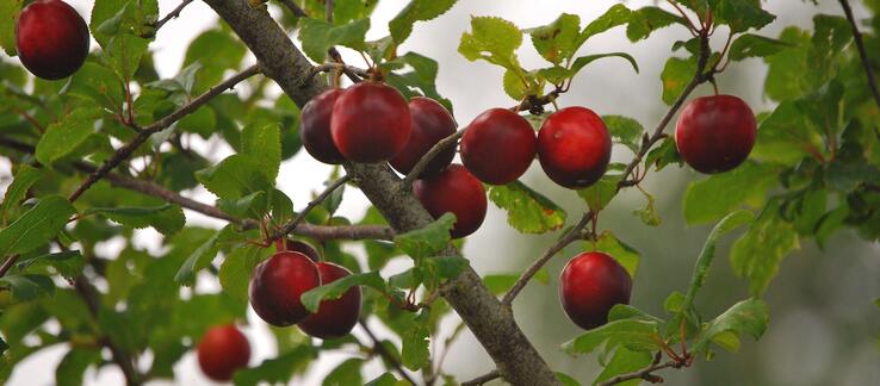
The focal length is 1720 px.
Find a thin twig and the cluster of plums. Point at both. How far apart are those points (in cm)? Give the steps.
Thin twig: pixel (161, 126), depth ≈ 63.5 cm
Cluster of plums: pixel (482, 145), depth ≈ 60.4 cm
Difference in the image plane ≈ 11.8 cm
Depth difference = 63.5 - 60.4 = 3.1 cm
Total distance = √(difference in the image plane² + depth difference²) = √(11.8² + 3.1²) = 12.2 cm
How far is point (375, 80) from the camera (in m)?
0.601
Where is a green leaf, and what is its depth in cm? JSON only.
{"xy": [710, 256], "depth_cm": 62.6}
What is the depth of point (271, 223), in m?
0.658
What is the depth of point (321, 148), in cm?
60.9
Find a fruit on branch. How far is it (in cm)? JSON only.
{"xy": [574, 147], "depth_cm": 60.5}
